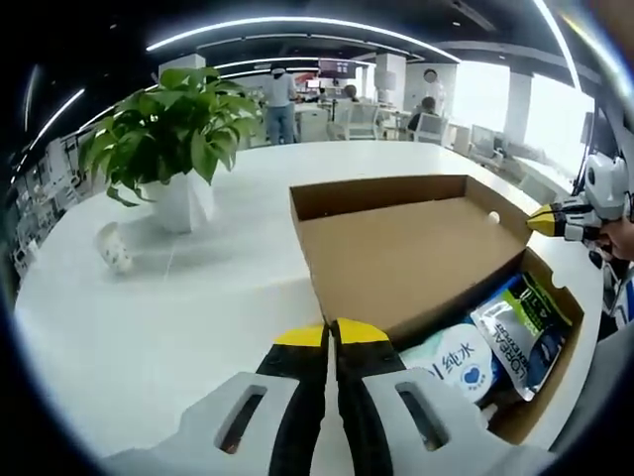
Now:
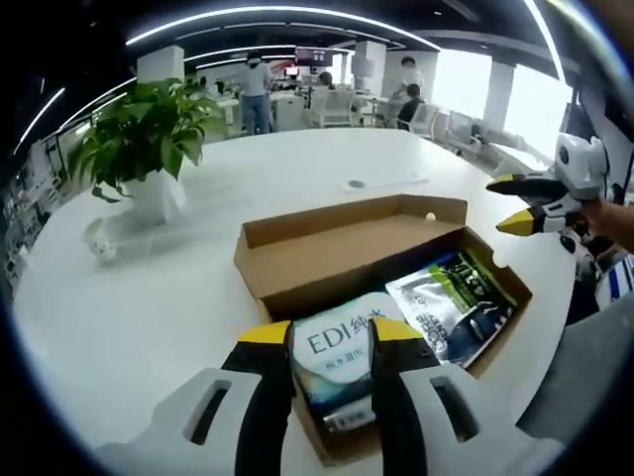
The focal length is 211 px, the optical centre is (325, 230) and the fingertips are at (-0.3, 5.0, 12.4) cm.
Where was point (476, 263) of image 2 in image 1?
[538, 285]
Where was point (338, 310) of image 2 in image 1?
[423, 348]
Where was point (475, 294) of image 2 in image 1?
[541, 316]
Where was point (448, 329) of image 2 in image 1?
[526, 356]
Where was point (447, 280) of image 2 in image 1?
[518, 304]
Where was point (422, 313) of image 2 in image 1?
[505, 342]
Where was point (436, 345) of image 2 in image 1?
[518, 373]
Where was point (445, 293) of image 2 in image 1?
[518, 318]
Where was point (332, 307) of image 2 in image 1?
[415, 345]
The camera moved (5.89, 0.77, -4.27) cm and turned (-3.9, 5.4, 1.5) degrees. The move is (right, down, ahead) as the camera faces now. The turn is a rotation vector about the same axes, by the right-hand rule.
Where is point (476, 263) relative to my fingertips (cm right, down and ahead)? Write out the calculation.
Same point in image 1: (538, 285)
Lens distortion: too large to triangulate
Depth by eye ≈ 23.6 cm
Right of the camera ≈ 21.1 cm
Down from the camera ≈ 4.6 cm
From the fingertips = (right, down, depth) − fingertips = (21.1, 4.6, 23.6) − (-0.3, 5.0, 12.4) = (21.4, -0.4, 11.2) cm
Is that point where the fingertips would close? no
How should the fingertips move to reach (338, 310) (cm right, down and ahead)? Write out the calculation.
Same point in image 1: (423, 348)
Lens distortion: too large to triangulate
Depth by eye ≈ 19.4 cm
Right of the camera ≈ 1.2 cm
Down from the camera ≈ 7.8 cm
From the fingertips = (right, down, depth) − fingertips = (1.2, 7.8, 19.4) − (-0.3, 5.0, 12.4) = (1.5, 2.8, 7.0) cm
Is that point where the fingertips would close? no
